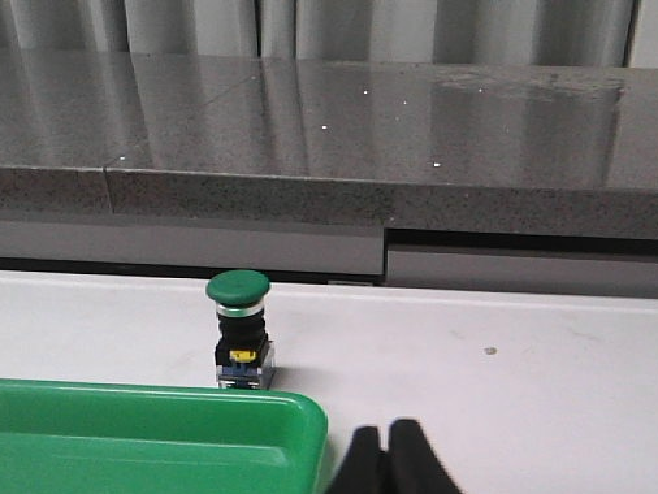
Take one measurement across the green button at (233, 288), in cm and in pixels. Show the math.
True span: about 3.7 cm
Edges: (206, 288), (268, 288)
Span in the image = 268 - 206 = 62 px
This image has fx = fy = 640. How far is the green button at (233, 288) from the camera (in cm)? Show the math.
Distance = focal length * true span / span in the image = 640 * 3.7 / 62 = 38.2 cm
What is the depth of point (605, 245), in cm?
53.8
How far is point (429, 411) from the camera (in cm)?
40.8
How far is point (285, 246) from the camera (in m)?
0.55
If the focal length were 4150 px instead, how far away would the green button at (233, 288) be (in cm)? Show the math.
Distance = focal length * true span / span in the image = 4150 * 3.7 / 62 = 247.7 cm
